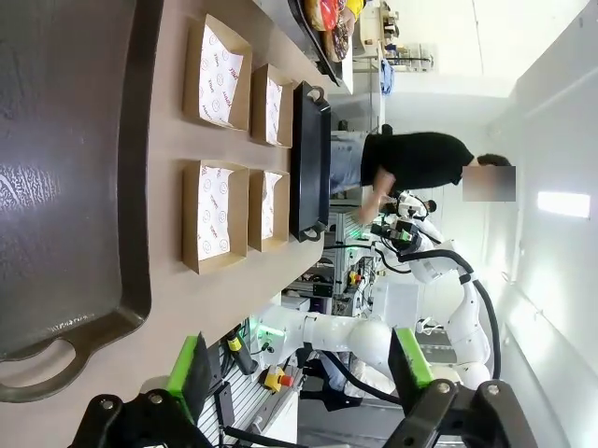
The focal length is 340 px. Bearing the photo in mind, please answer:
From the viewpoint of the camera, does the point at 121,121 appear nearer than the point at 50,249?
No

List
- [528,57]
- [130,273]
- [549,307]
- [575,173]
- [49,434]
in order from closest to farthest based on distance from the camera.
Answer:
[49,434] → [130,273] → [575,173] → [549,307] → [528,57]

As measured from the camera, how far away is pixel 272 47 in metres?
0.63

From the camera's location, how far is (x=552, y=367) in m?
2.13

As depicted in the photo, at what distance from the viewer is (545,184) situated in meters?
2.64

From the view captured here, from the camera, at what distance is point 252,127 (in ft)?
1.88

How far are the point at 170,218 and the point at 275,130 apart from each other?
356mm

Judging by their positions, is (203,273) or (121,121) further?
(203,273)

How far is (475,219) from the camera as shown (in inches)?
168.20

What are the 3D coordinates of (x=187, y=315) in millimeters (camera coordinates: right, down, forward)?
(-150, 116, 431)

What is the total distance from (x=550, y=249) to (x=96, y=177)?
3.35 metres

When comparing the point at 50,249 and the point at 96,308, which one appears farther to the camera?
the point at 96,308

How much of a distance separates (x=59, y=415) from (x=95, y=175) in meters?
0.23

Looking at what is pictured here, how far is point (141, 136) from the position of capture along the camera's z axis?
0.30 metres

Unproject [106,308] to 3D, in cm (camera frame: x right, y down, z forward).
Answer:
(-19.1, 8.0, 29.5)

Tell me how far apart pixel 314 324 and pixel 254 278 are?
432mm

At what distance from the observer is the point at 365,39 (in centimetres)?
368.8

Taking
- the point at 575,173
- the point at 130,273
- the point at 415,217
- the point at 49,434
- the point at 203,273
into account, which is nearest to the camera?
the point at 49,434

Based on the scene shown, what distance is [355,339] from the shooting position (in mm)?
929

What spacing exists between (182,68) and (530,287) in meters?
3.63

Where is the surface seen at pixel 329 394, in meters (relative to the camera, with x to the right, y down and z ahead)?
(0.283, 1.504, 2.817)

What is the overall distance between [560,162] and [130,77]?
324.1cm

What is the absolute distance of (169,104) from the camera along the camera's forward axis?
368 mm
